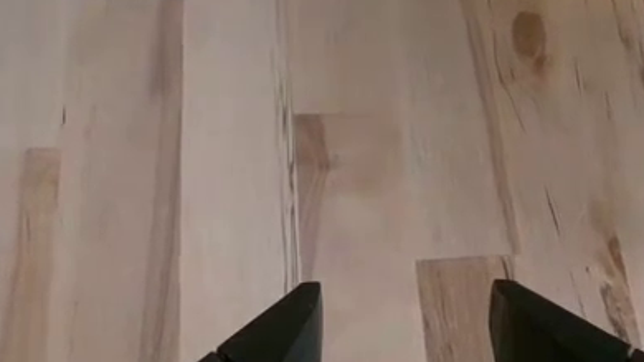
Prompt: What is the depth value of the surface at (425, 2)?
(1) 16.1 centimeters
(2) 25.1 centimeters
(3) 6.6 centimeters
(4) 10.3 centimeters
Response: (2) 25.1 centimeters

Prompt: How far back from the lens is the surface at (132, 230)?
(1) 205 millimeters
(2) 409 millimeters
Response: (1) 205 millimeters

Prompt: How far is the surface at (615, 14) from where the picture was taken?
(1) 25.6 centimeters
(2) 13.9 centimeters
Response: (1) 25.6 centimeters

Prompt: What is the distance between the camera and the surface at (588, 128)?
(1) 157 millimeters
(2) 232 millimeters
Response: (2) 232 millimeters

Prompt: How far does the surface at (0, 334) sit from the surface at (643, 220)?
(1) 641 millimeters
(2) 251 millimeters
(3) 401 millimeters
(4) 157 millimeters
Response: (2) 251 millimeters

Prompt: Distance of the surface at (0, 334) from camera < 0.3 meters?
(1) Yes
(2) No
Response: (1) Yes

